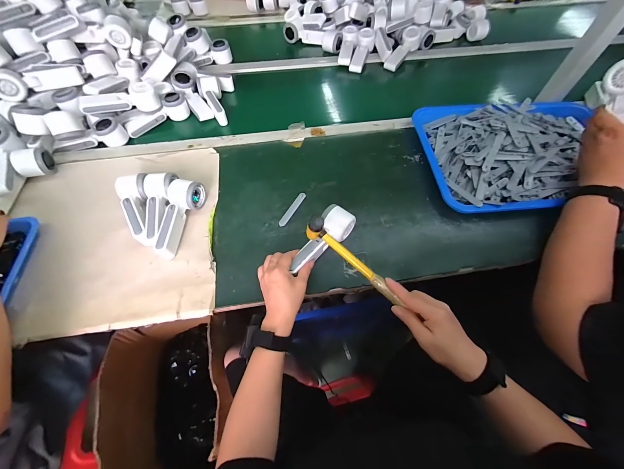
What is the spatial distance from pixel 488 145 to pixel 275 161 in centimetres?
47.5

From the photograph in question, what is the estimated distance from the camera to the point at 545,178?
1.800 ft

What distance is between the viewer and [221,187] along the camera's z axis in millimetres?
592

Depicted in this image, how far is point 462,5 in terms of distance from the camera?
101.1 centimetres

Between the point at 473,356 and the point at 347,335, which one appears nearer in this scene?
the point at 473,356

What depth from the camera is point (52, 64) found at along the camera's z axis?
0.65 metres

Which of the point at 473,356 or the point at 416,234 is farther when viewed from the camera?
the point at 416,234

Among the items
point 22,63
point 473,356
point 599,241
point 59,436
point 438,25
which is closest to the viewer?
point 473,356

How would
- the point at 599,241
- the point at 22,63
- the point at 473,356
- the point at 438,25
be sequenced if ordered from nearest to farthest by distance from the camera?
the point at 473,356 → the point at 599,241 → the point at 22,63 → the point at 438,25

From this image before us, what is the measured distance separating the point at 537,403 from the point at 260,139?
0.70m

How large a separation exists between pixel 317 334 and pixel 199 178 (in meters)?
0.80

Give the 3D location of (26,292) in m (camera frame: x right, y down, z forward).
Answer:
(-0.519, 0.105, 0.476)

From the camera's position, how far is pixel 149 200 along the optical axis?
1.670 feet

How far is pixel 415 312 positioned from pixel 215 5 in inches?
52.39

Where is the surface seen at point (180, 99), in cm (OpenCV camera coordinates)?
(-35.0, -36.0, 69.8)

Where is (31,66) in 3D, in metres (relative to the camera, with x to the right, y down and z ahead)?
(-0.675, -0.404, 0.629)

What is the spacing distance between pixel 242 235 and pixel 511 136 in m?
0.61

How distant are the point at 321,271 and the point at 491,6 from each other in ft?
4.67

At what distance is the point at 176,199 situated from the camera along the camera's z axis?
532 millimetres

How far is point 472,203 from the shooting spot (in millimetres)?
530

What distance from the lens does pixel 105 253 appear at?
514mm

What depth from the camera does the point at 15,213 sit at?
542 millimetres

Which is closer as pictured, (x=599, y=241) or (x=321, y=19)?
(x=599, y=241)
